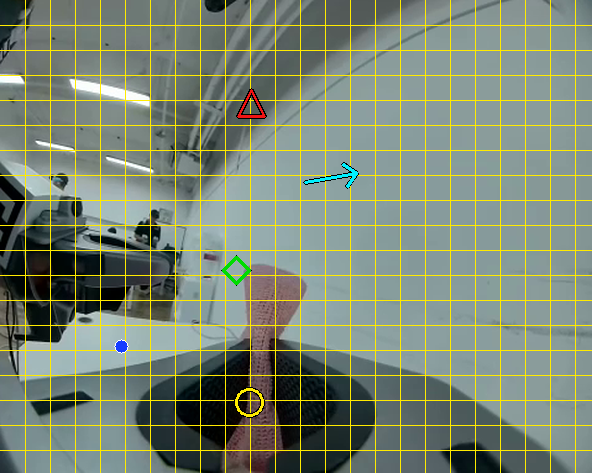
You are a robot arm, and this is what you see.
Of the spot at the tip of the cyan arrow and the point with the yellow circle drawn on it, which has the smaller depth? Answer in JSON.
{"result": "point with the yellow circle drawn on it"}
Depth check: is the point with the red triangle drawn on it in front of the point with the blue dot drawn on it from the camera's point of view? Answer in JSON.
{"result": false}
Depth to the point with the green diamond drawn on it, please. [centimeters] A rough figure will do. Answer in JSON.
{"result_cm": 133}
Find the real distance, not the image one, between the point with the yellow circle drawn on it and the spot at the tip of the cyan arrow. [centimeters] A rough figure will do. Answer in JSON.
{"result_cm": 74}
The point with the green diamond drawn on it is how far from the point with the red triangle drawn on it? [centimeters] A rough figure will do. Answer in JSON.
{"result_cm": 199}
